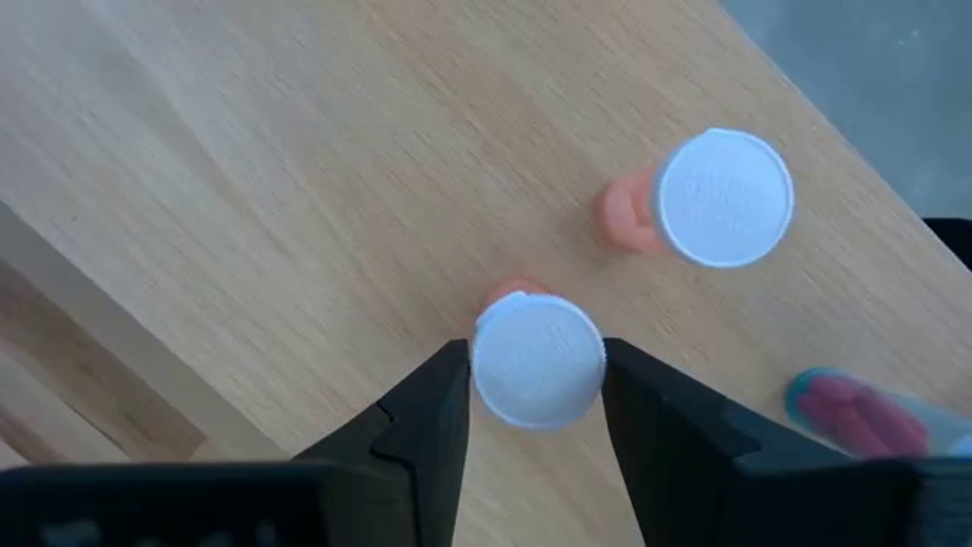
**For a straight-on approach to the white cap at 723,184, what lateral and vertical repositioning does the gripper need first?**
3.2 centimeters right / 3.9 centimeters up

